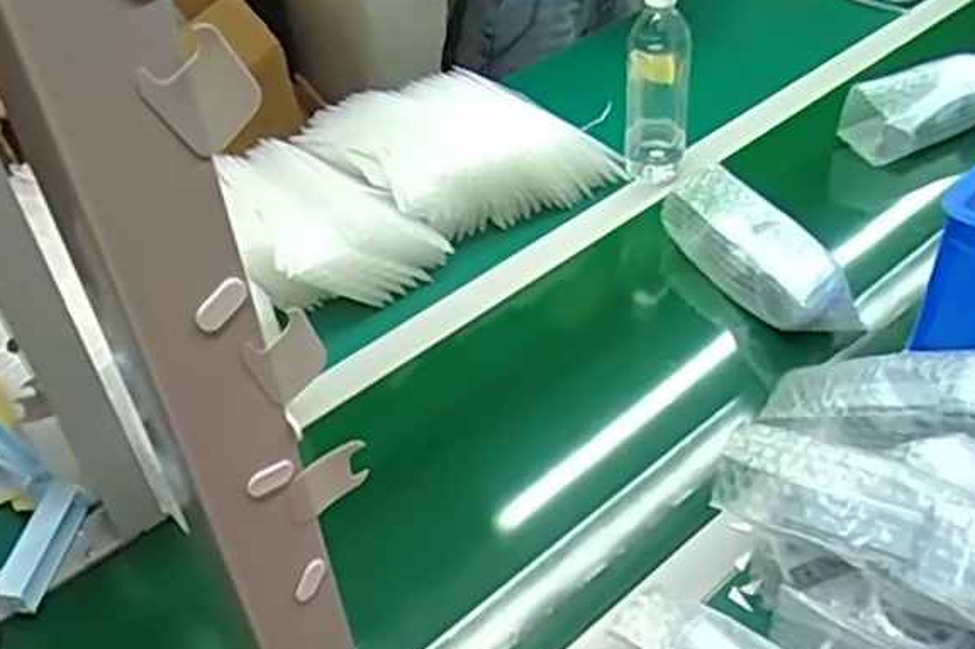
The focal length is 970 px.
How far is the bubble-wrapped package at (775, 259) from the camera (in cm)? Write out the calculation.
Edges: (680, 180), (858, 332)
Real size ≈ 22.5 cm
Size in the image = √((858 − 680)² + (332 − 180)²) = 234 px
Distance = focal length × real size / size in the image = 970 × 22.5 / 234 = 93.3 cm
